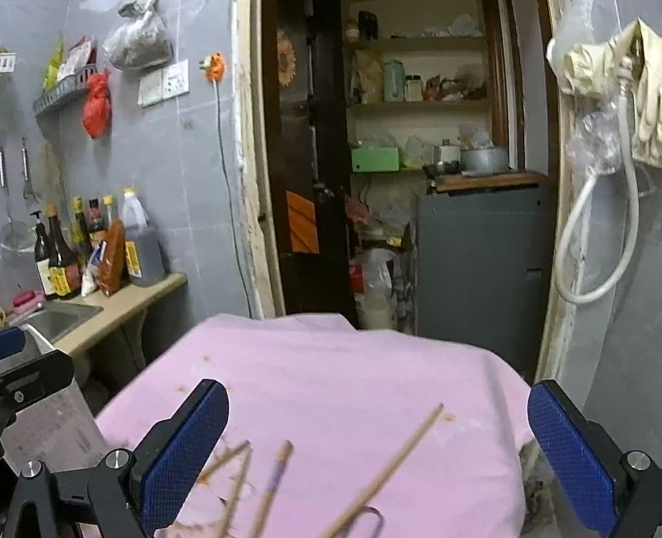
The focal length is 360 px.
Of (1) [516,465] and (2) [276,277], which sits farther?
(2) [276,277]

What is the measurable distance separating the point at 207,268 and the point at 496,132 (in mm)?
1537

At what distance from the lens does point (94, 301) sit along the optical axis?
2.556 ft

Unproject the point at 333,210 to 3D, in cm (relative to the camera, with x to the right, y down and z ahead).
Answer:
(0.8, -25.8, 155.6)

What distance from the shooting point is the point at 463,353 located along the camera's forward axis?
44.8cm

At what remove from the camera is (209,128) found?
76.1 centimetres

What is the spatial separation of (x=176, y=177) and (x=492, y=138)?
1533 millimetres

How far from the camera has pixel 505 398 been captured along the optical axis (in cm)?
41.7

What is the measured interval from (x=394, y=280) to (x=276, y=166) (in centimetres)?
102.9

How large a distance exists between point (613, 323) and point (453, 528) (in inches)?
25.99

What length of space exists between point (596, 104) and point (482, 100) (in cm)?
138.0

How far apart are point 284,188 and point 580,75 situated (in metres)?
0.73

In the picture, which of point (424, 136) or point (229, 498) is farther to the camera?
point (424, 136)

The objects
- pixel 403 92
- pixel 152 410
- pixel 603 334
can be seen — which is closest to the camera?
pixel 152 410

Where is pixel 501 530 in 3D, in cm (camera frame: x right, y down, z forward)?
(12.9, 20.8, 20.2)

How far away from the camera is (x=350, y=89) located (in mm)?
1791

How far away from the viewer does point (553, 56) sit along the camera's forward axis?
503 millimetres

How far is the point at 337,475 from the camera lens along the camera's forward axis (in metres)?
0.29

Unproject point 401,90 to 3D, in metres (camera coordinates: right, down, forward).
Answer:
(0.360, -0.981, 1.749)

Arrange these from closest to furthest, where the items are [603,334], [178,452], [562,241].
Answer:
[178,452], [562,241], [603,334]

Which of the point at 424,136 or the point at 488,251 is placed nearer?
the point at 488,251

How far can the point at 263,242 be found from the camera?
2.730 feet

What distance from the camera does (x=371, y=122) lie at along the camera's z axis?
6.258ft
